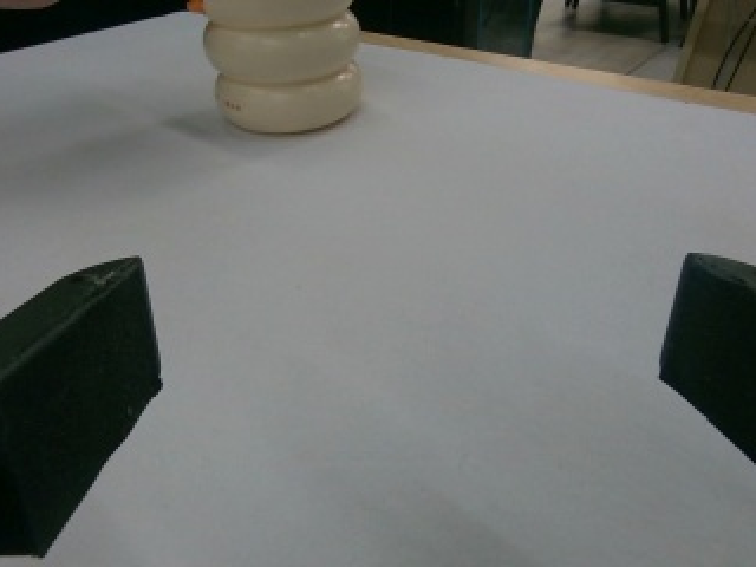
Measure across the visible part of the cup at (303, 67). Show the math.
True size ≈ 9.1 cm
Opposite edges: (216, 67), (357, 67)
Size in pixels = 357 − 216 = 141 px
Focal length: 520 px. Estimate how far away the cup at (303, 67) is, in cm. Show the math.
Distance from the camera = focal length × true size / size in pixels = 520 × 9.1 / 141 = 33.6 cm
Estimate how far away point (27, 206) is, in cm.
28.1
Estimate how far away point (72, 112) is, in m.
0.393
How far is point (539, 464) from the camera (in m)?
0.148
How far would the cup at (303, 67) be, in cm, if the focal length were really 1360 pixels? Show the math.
Distance from the camera = focal length × true size / size in pixels = 1360 × 9.1 / 141 = 87.8 cm
